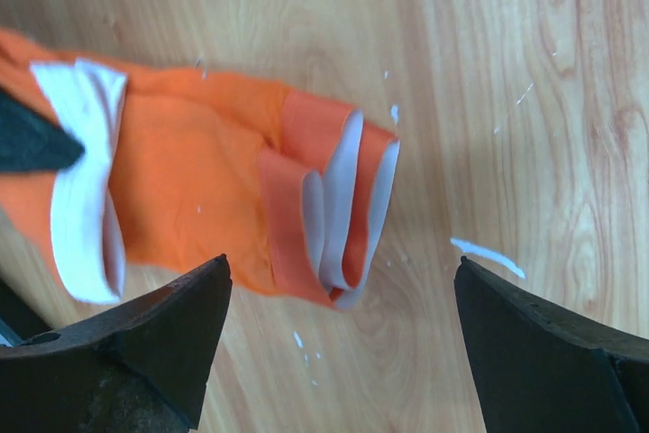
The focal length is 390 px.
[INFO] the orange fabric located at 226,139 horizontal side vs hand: left
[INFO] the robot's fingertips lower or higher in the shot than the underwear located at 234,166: lower
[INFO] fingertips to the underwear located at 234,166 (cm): 6.3
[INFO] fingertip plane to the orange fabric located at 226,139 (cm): 4.6
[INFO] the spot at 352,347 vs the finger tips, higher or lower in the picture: lower
